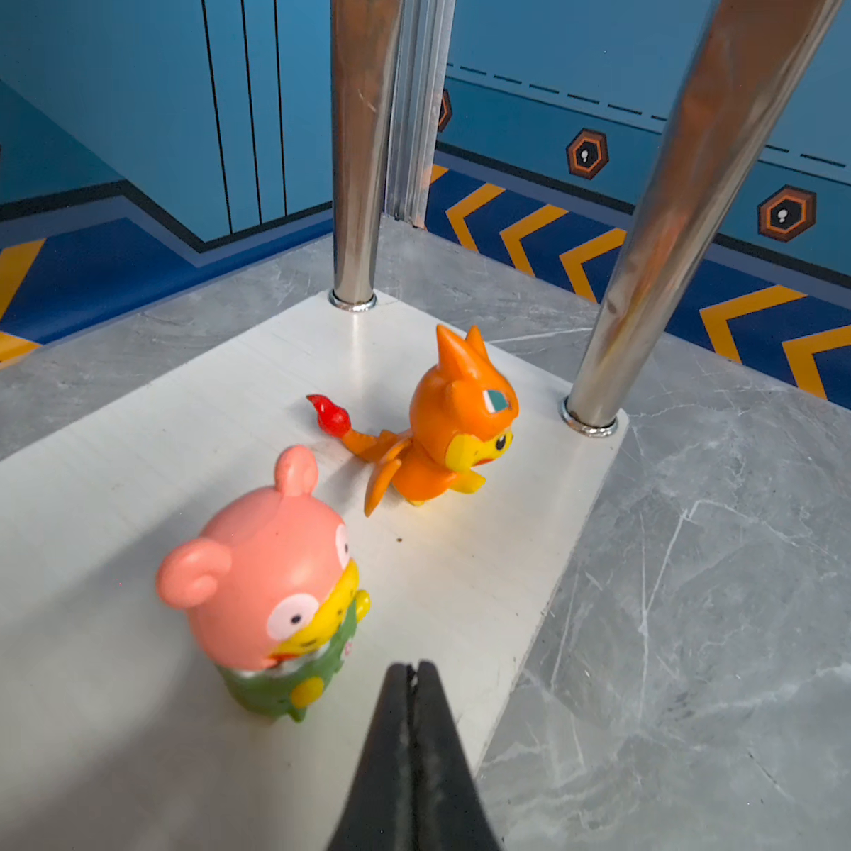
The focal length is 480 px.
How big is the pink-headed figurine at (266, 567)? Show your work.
Actual size ≈ 4.8 cm
Opposite edges: (218, 513), (345, 656)
Size in pixels = √((345 - 218)² + (656 - 513)²) = 191 px
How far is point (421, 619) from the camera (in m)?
0.162
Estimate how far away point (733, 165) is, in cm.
16.7
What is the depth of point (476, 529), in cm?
19.2
